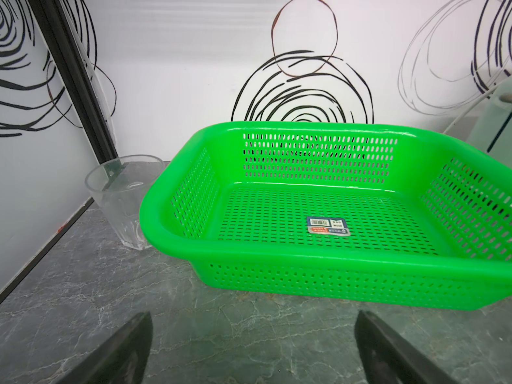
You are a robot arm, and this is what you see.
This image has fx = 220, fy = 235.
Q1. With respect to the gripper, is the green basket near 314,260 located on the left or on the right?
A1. Right

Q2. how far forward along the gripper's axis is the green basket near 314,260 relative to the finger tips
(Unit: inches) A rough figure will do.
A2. 2 inches

